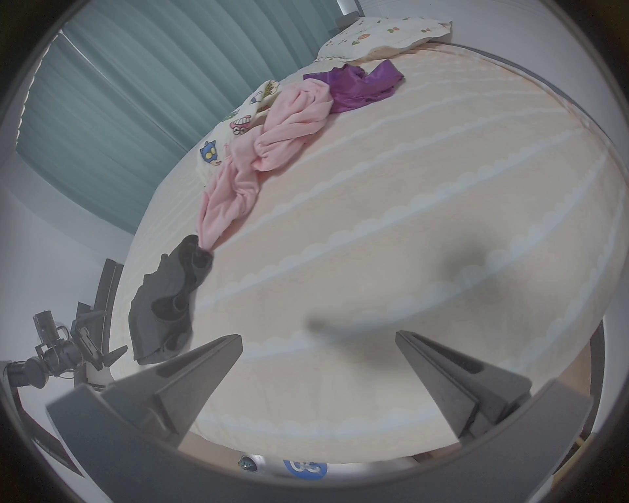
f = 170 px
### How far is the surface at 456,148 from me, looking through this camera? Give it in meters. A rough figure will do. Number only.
0.14

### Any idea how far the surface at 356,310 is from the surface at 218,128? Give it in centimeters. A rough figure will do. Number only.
38

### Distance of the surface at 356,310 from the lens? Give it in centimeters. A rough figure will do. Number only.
13

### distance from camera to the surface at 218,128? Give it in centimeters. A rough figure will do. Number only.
25

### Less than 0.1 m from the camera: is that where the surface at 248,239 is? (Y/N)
N.

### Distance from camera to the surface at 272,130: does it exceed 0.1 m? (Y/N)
Y.

